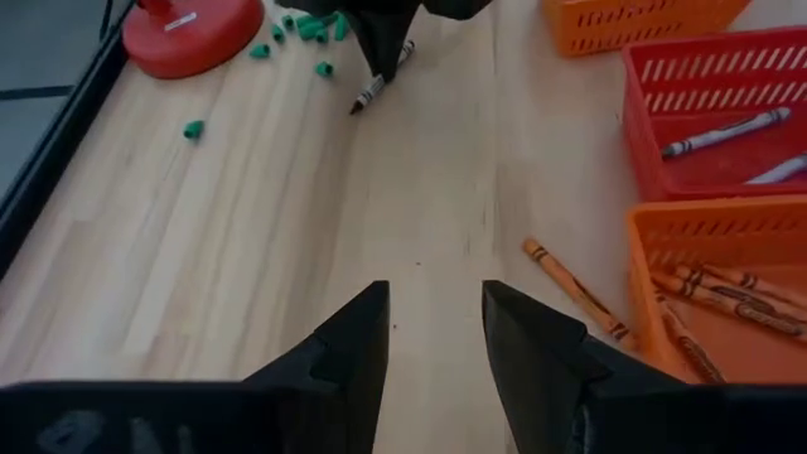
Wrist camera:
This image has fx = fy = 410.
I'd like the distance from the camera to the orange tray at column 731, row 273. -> I'd say 0.225 m.
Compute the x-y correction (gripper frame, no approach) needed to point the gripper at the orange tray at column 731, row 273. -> Move the gripper 0.171 m to the right and 0.043 m down.
